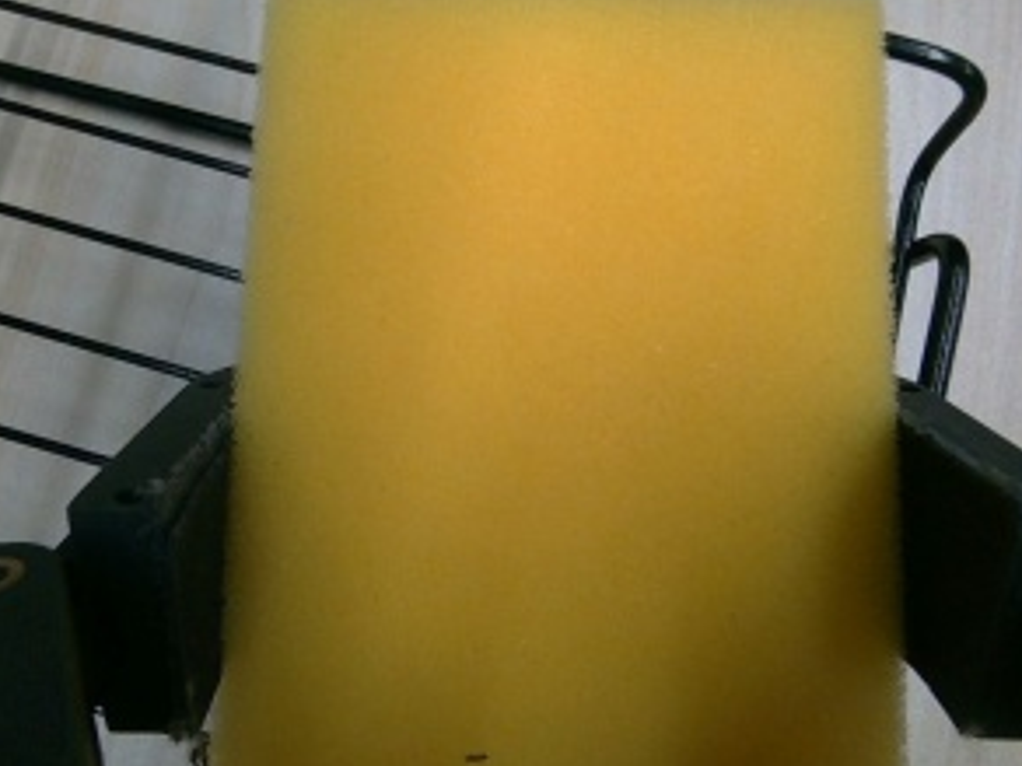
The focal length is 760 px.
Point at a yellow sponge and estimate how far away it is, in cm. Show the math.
Location: (565, 540)
Edges: (243, 377), (890, 377)
Apparent size = 890 - 243 = 647 px
Physical size: about 6.6 cm
Distance = focal length * physical size / apparent size = 760 * 6.6 / 647 = 7.8 cm
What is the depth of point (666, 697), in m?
0.073
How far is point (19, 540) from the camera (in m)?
0.150
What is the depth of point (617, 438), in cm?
7.3
